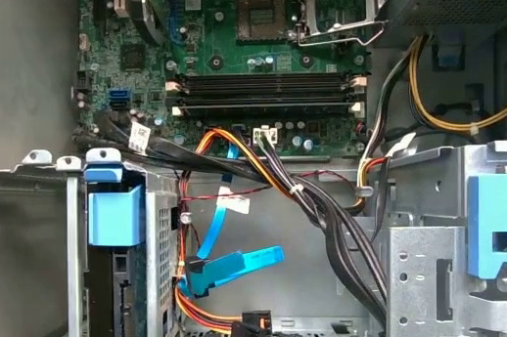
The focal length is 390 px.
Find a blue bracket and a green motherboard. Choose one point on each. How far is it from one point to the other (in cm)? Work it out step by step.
Blue bracket: pixel (503, 200), depth ≈ 16.6 cm
Green motherboard: pixel (229, 54), depth ≈ 32.6 cm
Offset in the image plane ≈ 17.0 cm
Depth offset = 32.6 − 16.6 = 16.0 cm
Straight-line distance = √(offset in the image plane² + depth offset²) = √(17.0² + 16.0²) = 23.3 cm
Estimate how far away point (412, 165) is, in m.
0.231
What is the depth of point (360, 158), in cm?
32.9
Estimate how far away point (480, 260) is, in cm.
16.7
